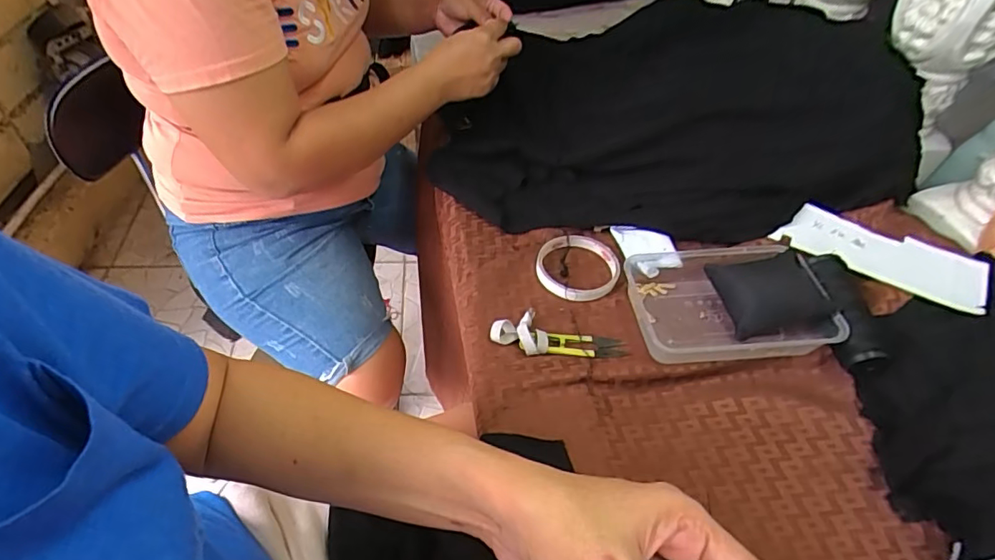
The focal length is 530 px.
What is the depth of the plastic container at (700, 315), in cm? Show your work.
Endpoints: (641, 335), (843, 316)
Real size ≈ 19.5 cm
Size in pixels = √((843 - 641)² + (335 - 316)²) = 203 px
Depth = focal length × real size / size in pixels = 530 × 19.5 / 203 = 50.9 cm
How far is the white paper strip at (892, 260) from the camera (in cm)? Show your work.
Endpoints: (775, 230), (988, 300)
Real size ≈ 22.9 cm
Size in pixels = √((988 - 775)² + (300 - 230)²) = 224 px
Depth = focal length × real size / size in pixels = 530 × 22.9 / 224 = 54.2 cm
